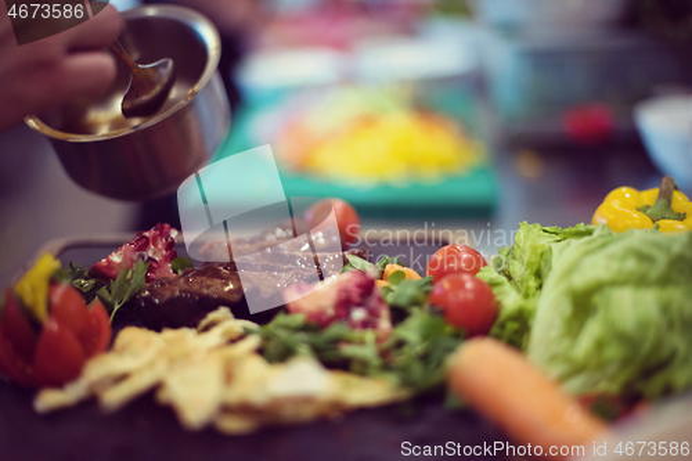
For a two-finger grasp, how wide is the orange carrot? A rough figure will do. 3 centimeters.
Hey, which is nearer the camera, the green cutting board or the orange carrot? The orange carrot.
